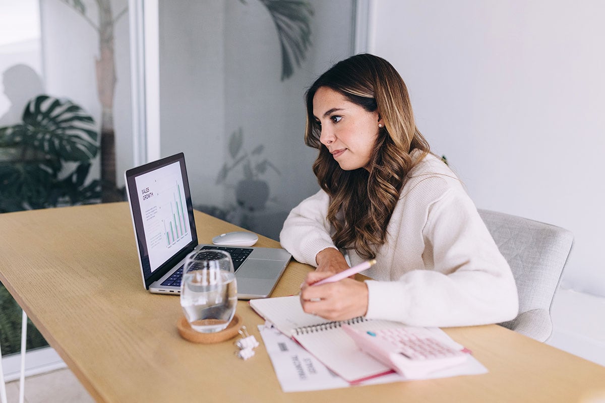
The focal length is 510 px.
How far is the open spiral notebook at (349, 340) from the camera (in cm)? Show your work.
Opposite edges: (249, 305), (465, 361)
True size ≈ 39.3 cm
Apparent size = √((465 - 249)² + (361 - 305)²) = 223 px
Distance from the camera = focal length · true size / apparent size = 510 · 39.3 / 223 = 89.9 cm
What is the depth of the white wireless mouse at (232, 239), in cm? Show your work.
Opposite edges: (212, 238), (258, 238)
True size ≈ 13.8 cm
Apparent size = 258 - 212 = 46 px
Distance from the camera = focal length · true size / apparent size = 510 · 13.8 / 46 = 153.0 cm
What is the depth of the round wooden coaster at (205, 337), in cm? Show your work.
Opposite edges: (177, 329), (241, 327)
True size ≈ 11.2 cm
Apparent size = √((241 - 177)² + (329 - 327)²) = 64 px
Distance from the camera = focal length · true size / apparent size = 510 · 11.2 / 64 = 89.2 cm
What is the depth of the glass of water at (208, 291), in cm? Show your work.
Opposite edges: (207, 249), (207, 333)
True size ≈ 14.4 cm
Apparent size = 333 - 249 = 84 px
Distance from the camera = focal length · true size / apparent size = 510 · 14.4 / 84 = 87.4 cm
